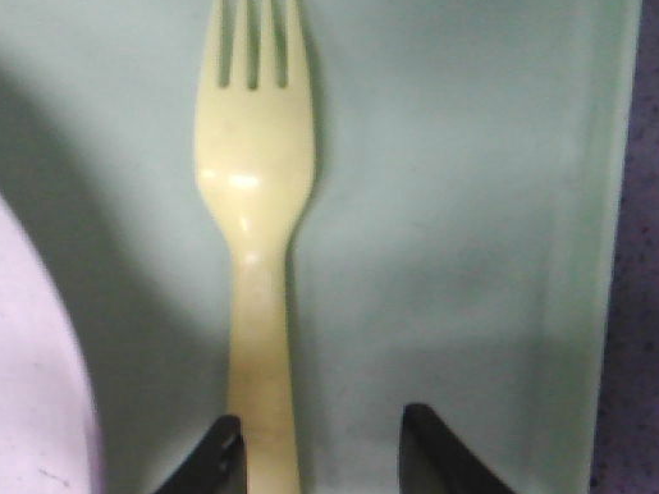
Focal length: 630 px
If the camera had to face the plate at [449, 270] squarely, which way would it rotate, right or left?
right
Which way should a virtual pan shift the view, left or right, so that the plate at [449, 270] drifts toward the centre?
right
